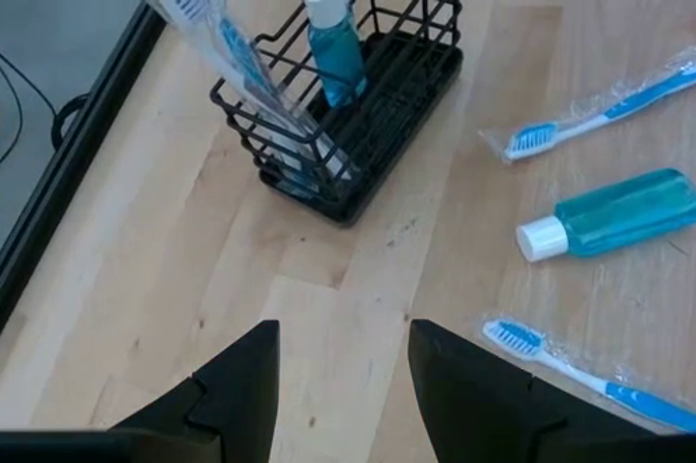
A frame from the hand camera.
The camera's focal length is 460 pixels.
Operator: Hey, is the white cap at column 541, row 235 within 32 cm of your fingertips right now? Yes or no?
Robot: Yes.
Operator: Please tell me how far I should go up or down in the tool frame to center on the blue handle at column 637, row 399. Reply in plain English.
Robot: Offset is 8.9 cm down.
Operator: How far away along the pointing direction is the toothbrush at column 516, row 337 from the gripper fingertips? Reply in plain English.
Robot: 11.6 cm or so.
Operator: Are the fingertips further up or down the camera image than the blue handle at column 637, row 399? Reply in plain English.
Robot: In the camera image, the fingertips appear further up.
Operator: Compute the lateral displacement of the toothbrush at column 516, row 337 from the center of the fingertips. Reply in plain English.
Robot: For the toothbrush at column 516, row 337: 10.5 cm right.
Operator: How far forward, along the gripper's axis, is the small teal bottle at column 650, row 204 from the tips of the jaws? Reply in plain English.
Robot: Around 14.4 cm to go.
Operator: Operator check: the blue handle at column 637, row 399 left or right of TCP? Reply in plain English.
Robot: Easy: right.
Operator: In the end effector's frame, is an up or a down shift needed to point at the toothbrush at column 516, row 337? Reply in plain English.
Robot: Move down.
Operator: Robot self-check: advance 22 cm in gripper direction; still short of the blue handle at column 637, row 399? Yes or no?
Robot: No.
